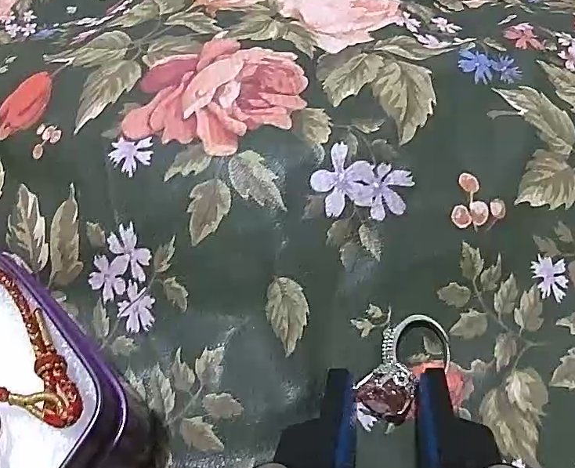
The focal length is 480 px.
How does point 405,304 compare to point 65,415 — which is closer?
point 65,415

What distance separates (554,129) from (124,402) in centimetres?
15.9

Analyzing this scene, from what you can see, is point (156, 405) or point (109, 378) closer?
point (109, 378)

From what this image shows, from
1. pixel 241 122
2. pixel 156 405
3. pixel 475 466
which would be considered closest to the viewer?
pixel 475 466

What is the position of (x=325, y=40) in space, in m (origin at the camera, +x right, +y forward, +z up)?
(0.012, 0.176, 0.075)

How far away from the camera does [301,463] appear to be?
86 mm

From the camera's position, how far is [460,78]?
154 millimetres

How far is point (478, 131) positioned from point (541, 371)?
3.11 inches

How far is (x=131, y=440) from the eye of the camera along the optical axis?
100 mm

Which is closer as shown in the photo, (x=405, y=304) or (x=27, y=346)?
(x=27, y=346)

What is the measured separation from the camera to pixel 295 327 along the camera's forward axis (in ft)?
0.415

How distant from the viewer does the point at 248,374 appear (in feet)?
0.404

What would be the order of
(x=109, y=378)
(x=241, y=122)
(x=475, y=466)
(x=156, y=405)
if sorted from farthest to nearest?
(x=241, y=122)
(x=156, y=405)
(x=109, y=378)
(x=475, y=466)

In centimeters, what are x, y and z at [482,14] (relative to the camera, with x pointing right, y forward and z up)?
(8.7, 19.8, 10.6)

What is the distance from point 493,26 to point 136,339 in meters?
0.184

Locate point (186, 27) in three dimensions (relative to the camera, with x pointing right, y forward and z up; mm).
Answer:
(-43, 175, 80)

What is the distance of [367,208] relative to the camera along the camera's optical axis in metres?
0.134

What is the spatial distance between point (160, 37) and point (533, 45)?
0.479 feet

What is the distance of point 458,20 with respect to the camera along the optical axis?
19.0cm

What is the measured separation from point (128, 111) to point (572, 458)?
0.170m

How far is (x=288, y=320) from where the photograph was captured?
0.127 meters

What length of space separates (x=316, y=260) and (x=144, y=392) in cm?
6.0

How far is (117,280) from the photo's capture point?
0.134 meters
